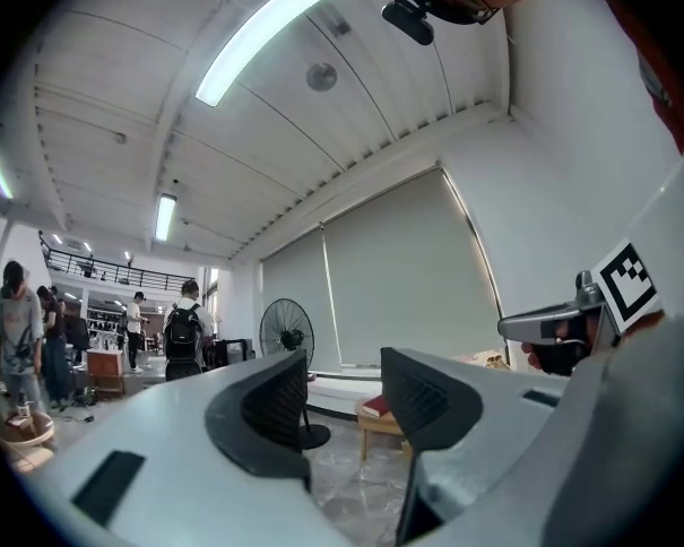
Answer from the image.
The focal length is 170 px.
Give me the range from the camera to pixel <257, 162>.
163 centimeters
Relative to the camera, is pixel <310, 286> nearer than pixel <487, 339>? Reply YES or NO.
NO
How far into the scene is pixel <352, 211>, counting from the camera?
225 centimeters
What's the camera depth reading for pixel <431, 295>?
155 centimeters
